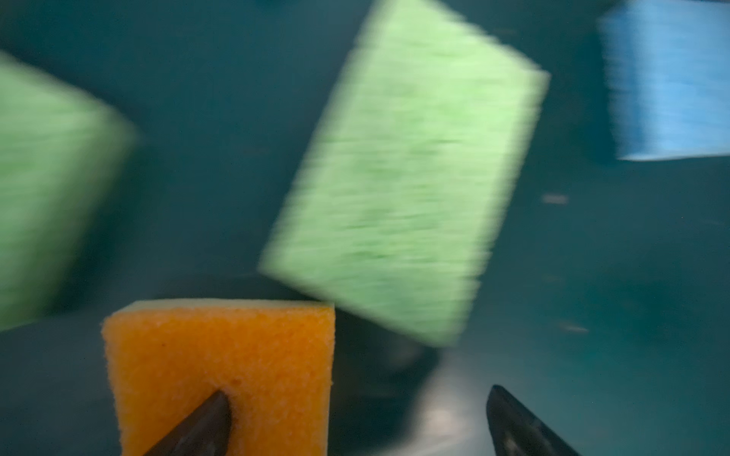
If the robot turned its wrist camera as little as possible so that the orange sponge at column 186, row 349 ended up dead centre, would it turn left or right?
left
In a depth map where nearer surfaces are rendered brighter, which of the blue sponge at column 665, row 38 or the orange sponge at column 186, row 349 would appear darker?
the blue sponge
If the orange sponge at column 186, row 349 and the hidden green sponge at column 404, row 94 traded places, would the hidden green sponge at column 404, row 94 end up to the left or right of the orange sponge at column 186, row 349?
left
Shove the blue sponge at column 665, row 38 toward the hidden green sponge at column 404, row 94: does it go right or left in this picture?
left
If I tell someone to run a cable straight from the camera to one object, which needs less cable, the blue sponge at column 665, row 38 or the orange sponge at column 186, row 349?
the orange sponge
